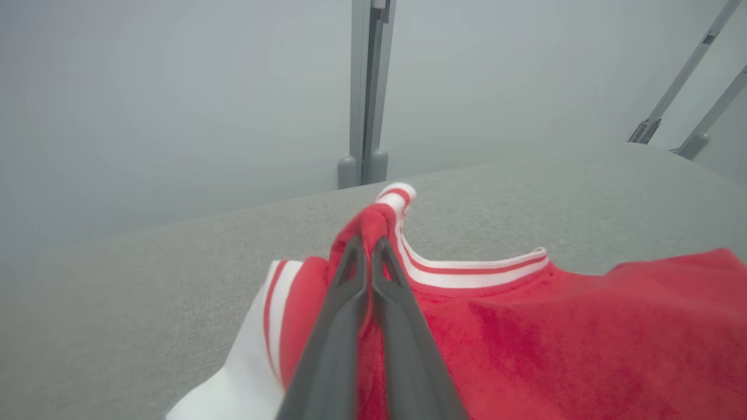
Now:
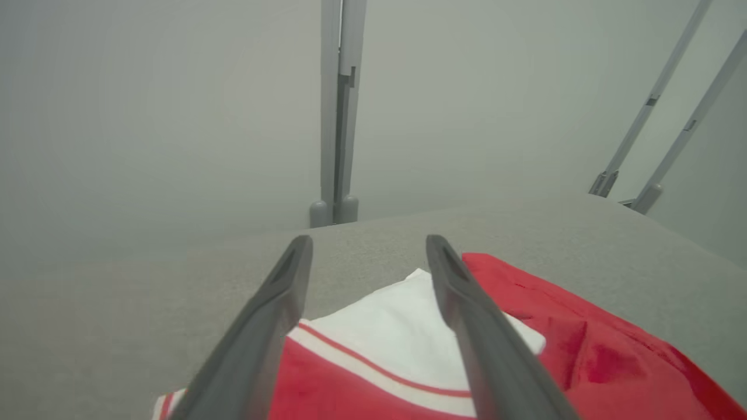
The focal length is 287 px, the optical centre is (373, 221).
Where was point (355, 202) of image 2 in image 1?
[384, 156]
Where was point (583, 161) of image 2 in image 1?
[626, 108]
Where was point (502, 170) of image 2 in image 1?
[541, 118]
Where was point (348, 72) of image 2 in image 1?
[381, 5]
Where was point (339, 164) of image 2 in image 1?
[369, 115]
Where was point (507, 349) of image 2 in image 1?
on the gripper
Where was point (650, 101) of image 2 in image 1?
[707, 39]
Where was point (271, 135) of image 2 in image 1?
[297, 84]
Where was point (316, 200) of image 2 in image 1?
[345, 156]
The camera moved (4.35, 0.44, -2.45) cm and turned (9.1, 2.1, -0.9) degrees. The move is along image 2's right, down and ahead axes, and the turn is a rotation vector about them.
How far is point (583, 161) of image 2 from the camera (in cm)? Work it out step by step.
Match in image 1: (626, 108)
Lens distortion: too large to triangulate
Depth by eye ≈ 90.0 cm
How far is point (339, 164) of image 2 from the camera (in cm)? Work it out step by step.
Match in image 1: (369, 115)
Lens distortion: small
Corrected for the turn = (369, 115) rotated by (-9.1, -2.1, 0.9) degrees = (360, 164)
Shift in x = 360 − 339 = 21 px
Pixels from centre = 360 − 373 = -13 px
Depth = (focal length × move right − pixels from centre × move ahead) ÷ shift = (287 × 4.35 − (-13) × (-2.45)) ÷ 21 = (1248.45 − 31.85) ÷ 21 = 1216.6 ÷ 21 = 57.9 cm
